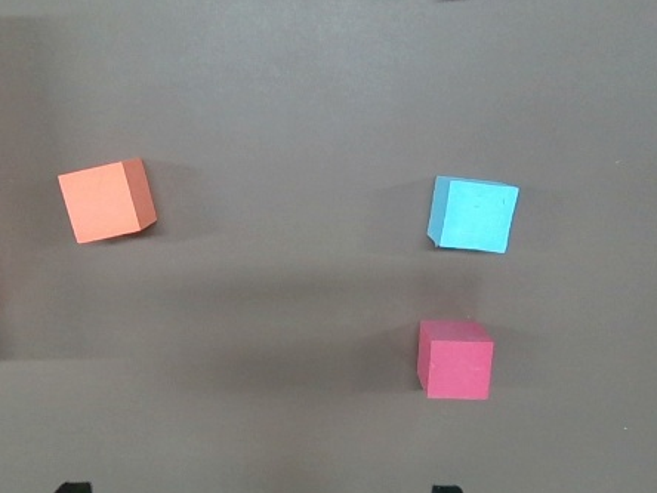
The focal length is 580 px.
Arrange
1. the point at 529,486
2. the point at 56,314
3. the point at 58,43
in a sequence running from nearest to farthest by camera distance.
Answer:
the point at 58,43 < the point at 56,314 < the point at 529,486

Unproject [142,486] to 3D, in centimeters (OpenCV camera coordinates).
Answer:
(-20.9, 26.9, 61.7)

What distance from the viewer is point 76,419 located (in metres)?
0.60

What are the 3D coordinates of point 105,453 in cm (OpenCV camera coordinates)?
(-24.6, 22.9, 60.7)

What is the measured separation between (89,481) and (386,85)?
0.53 m

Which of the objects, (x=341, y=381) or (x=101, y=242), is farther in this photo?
(x=341, y=381)

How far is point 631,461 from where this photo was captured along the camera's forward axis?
0.63m

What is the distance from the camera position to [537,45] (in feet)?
1.77

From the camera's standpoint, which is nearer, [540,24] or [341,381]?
[540,24]

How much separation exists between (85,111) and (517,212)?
425 mm

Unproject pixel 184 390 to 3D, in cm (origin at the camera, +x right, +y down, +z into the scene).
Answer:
(-15.4, 15.3, 59.5)

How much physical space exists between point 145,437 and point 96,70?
1.245 feet

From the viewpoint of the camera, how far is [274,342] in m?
0.59

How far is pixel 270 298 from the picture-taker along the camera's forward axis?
579mm

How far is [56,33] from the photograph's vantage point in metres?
0.52

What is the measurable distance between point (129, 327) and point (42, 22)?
30.0 centimetres

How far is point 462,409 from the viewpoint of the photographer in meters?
0.61

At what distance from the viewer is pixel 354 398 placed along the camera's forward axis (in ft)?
1.98

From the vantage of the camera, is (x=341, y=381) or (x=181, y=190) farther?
(x=341, y=381)

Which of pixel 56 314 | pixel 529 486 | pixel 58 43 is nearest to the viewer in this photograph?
pixel 58 43

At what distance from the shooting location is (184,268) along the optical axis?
0.57 m

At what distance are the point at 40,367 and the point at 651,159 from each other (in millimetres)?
649

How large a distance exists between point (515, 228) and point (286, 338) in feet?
0.83
